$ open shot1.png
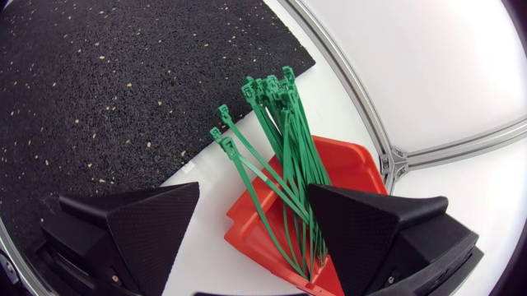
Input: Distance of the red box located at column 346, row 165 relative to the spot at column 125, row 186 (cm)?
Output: Approximately 23.2 cm
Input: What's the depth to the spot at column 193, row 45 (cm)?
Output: Approximately 21.7 cm
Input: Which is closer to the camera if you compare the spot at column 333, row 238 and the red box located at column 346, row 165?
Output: The spot at column 333, row 238
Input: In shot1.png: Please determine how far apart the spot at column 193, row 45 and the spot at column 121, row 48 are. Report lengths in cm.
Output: Approximately 9.7 cm
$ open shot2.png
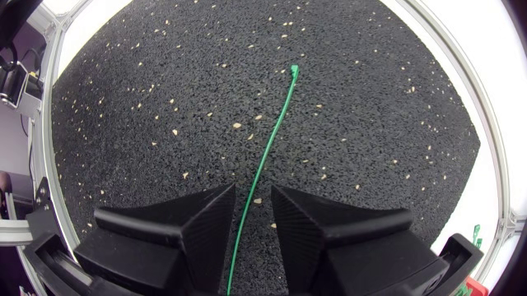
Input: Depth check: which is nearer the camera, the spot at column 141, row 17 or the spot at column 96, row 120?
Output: The spot at column 96, row 120
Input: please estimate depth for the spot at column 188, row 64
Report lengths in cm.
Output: Approximately 17.8 cm
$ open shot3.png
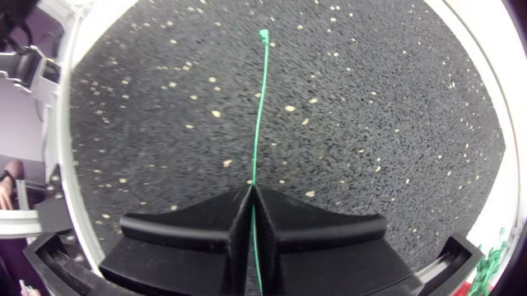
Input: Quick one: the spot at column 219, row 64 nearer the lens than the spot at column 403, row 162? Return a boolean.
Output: False
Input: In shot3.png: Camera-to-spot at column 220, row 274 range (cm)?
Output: Approximately 3.6 cm
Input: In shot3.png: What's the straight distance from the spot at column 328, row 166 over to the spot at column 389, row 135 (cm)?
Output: Approximately 6.0 cm
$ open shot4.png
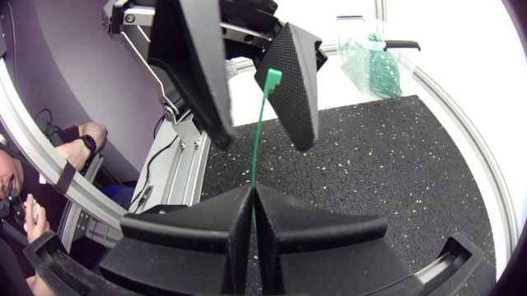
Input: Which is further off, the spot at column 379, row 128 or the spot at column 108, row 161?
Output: The spot at column 108, row 161
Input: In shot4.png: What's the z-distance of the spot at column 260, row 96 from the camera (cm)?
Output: Approximately 56.0 cm
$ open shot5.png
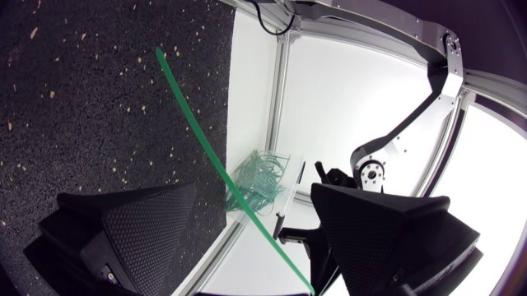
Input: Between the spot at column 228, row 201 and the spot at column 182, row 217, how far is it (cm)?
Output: Approximately 43.2 cm
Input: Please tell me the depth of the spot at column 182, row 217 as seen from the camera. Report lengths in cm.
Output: Approximately 9.4 cm
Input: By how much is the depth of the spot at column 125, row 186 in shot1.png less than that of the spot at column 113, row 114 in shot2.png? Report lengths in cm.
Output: 2.8 cm
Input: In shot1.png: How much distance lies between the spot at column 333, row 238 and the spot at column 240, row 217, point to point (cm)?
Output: Approximately 8.8 cm
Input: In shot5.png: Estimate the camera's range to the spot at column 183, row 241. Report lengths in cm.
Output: Approximately 33.2 cm
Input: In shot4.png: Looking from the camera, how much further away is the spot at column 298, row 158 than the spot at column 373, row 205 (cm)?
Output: Approximately 10.7 cm
